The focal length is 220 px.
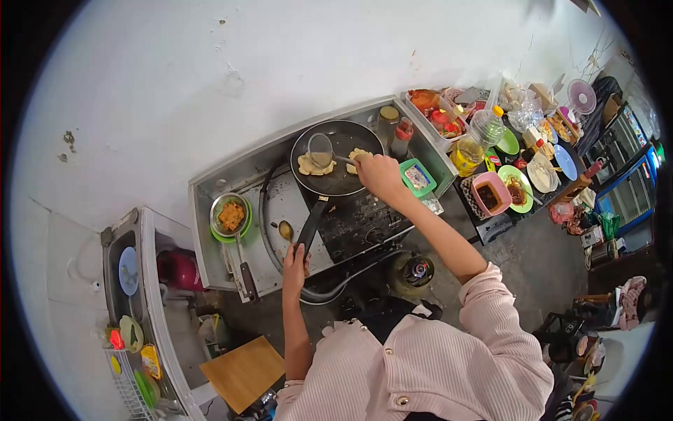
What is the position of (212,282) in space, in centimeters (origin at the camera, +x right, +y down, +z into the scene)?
(-34.2, 19.6, 49.7)

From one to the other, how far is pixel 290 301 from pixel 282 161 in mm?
558

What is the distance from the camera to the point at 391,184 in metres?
0.36

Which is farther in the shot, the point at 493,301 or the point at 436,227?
the point at 436,227

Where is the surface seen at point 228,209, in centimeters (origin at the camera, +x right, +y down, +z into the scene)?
(-38.0, -0.4, 69.5)

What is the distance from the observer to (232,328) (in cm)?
113.6

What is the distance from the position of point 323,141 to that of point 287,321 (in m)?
0.44

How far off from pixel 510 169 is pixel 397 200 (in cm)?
64.2

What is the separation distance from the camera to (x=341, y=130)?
0.62 meters

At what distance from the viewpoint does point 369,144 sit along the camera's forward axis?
611 mm

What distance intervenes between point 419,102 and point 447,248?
56.5 centimetres

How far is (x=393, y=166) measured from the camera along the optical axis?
37.1cm

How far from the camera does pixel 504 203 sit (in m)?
0.57

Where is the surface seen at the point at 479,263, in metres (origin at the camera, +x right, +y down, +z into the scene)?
(0.237, 0.087, 0.292)

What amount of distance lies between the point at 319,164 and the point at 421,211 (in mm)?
343

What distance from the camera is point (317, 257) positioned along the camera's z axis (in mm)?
659

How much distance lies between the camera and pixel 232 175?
752 mm

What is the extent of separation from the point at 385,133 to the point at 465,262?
565mm

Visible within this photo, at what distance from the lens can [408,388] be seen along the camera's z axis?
151 mm
